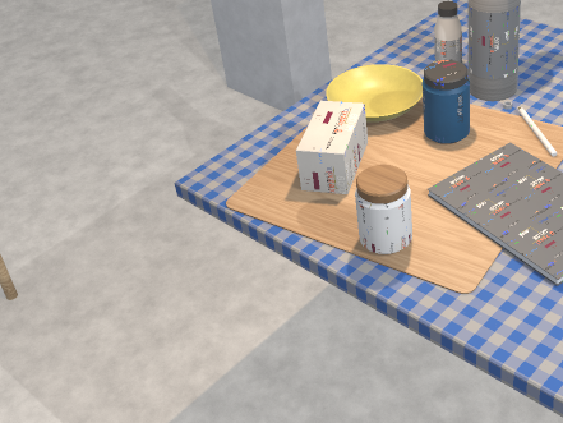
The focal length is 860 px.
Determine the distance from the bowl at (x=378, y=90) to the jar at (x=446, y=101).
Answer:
About 0.6 ft
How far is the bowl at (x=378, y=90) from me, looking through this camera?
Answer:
About 4.4 ft
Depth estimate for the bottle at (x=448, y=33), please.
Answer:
About 4.2 ft
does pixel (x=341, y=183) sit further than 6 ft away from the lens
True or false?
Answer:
False
